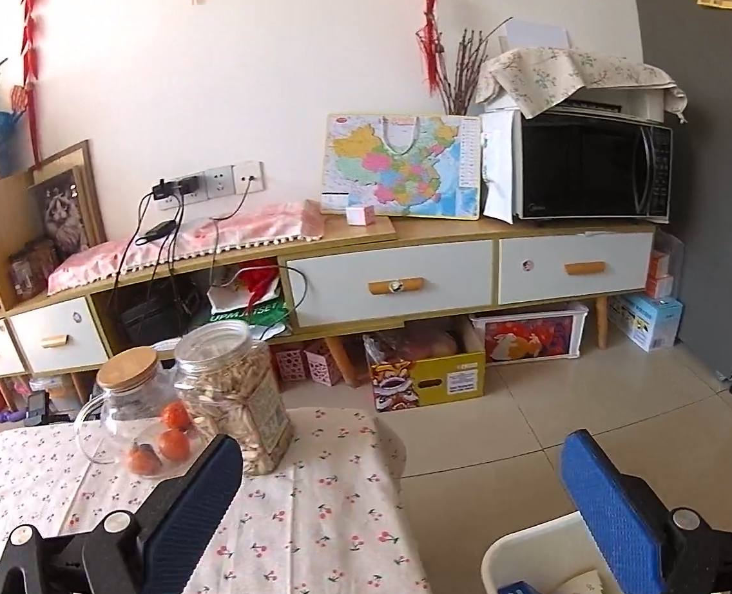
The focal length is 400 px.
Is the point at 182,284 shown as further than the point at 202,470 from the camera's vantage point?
Yes

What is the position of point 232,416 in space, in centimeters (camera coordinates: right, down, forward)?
(-13.6, 11.7, 37.2)

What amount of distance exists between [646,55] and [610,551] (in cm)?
146.0

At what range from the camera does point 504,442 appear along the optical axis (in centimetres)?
78.7

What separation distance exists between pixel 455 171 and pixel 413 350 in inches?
18.77

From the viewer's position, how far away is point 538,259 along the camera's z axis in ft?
2.92

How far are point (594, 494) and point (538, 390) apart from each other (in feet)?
3.10

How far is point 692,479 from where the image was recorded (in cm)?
55.4

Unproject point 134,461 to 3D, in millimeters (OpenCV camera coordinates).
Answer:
(-281, 187, 385)

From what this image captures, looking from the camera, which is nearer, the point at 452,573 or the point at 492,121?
the point at 452,573

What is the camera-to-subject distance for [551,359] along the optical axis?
104.1 cm

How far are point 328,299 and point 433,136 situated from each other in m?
0.51

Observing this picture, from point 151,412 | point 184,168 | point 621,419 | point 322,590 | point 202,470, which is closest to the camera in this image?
point 202,470

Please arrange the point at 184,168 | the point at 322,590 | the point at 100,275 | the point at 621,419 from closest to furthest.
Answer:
the point at 322,590 → the point at 621,419 → the point at 100,275 → the point at 184,168

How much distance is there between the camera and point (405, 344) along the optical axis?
1.02 metres

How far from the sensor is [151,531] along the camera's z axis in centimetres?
6.4

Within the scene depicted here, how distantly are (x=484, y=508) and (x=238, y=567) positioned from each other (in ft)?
1.69

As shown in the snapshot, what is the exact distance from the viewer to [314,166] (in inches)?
41.76

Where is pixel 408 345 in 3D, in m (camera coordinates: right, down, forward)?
(0.110, 0.124, 1.017)

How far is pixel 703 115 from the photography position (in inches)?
28.04

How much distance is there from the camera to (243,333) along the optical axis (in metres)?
0.39

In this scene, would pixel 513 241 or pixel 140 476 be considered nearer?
pixel 140 476

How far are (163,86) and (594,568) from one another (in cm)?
144.8
